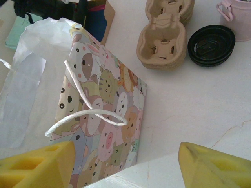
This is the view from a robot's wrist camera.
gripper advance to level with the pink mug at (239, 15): 9.8 in.
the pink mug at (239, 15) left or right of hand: Right.
